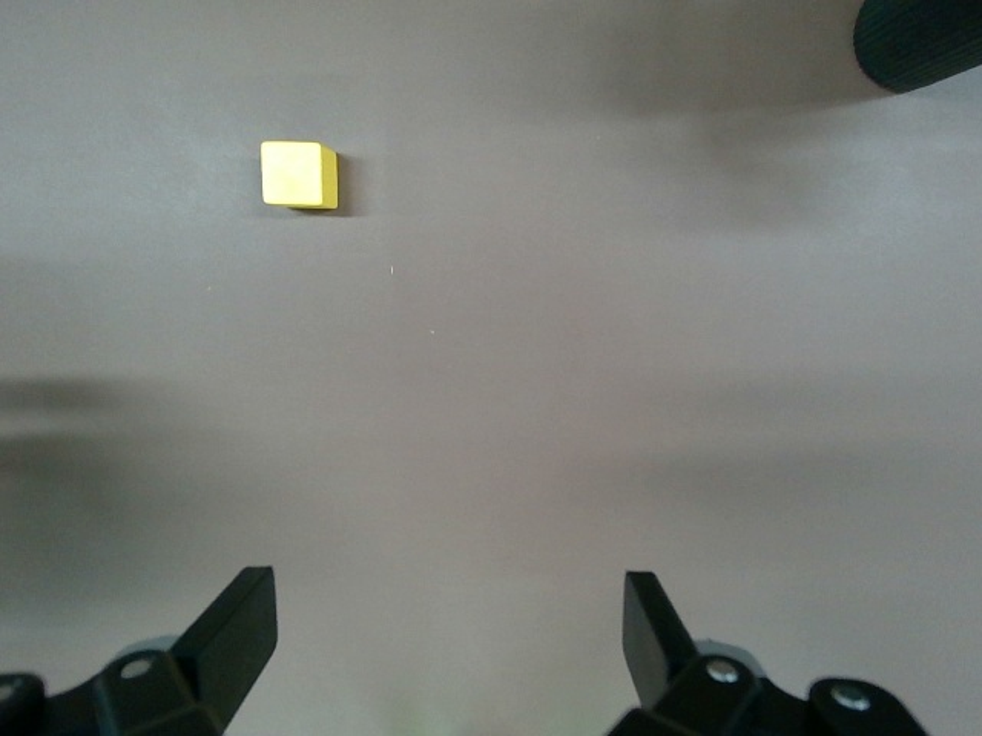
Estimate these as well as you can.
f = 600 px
The gripper tips — how far from the block at (299,174)?
a. 42 centimeters b. 126 centimeters c. 73 centimeters d. 219 centimeters
-> a
